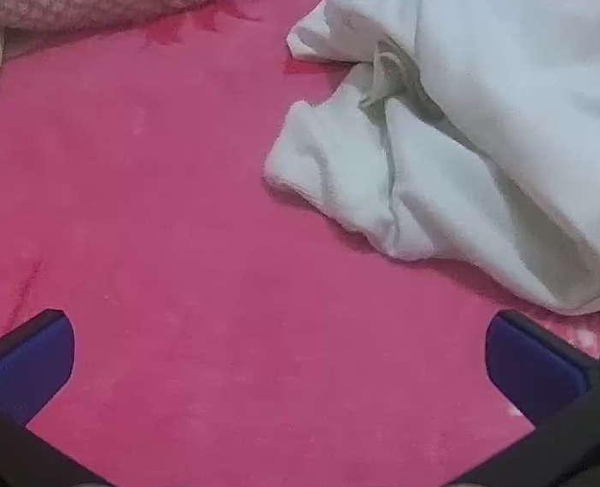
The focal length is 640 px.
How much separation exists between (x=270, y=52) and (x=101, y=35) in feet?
0.35

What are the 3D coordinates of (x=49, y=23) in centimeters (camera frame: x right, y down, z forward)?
(-14.3, -12.3, 33.2)

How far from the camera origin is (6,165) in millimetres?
274

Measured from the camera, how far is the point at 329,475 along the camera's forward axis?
17.7cm

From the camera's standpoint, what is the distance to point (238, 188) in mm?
266

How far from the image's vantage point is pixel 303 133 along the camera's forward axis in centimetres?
26.4

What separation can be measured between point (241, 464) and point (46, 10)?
271mm

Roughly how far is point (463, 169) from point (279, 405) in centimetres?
10.7

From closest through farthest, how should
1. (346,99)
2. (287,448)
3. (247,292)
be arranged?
1. (287,448)
2. (247,292)
3. (346,99)

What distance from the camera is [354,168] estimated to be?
25.2 centimetres

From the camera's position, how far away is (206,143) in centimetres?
28.7

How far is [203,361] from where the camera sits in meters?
0.20

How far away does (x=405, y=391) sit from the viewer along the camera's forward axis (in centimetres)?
19.8

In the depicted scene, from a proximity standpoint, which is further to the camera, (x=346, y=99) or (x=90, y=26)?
(x=90, y=26)

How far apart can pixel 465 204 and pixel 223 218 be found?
0.306 ft

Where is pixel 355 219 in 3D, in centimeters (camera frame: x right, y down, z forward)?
(2.1, -0.9, 24.0)

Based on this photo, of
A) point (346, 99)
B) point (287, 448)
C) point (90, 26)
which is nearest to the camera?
point (287, 448)

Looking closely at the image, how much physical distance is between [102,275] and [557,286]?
16.2cm

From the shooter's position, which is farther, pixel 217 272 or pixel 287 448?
pixel 217 272

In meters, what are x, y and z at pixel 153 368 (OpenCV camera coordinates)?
(-0.047, 0.041, 0.202)

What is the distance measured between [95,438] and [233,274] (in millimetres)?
80

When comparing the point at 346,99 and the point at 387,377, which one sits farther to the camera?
the point at 346,99

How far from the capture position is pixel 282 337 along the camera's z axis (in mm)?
213
